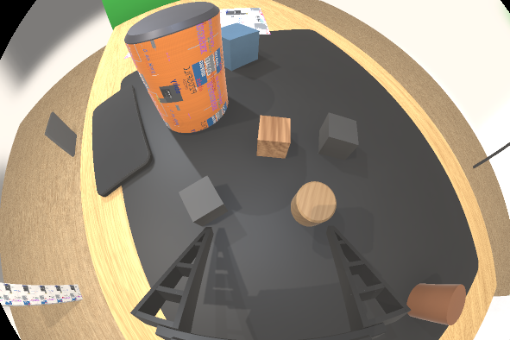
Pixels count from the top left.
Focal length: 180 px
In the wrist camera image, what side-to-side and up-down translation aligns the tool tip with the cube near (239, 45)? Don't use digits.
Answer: left by four centimetres, then up by fifteen centimetres
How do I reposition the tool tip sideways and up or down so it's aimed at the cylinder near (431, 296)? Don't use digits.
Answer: right by fifteen centimetres, then down by five centimetres
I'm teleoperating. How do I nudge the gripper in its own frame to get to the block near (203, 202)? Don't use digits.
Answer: left by five centimetres, then up by two centimetres, then forward by one centimetre
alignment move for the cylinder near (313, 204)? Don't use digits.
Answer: right by three centimetres, then up by two centimetres
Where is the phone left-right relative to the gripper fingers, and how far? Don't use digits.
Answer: left by sixteen centimetres
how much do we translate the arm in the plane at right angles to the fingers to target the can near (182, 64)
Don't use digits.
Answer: left by six centimetres, then up by eleven centimetres
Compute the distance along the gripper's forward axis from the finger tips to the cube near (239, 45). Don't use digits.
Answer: fifteen centimetres
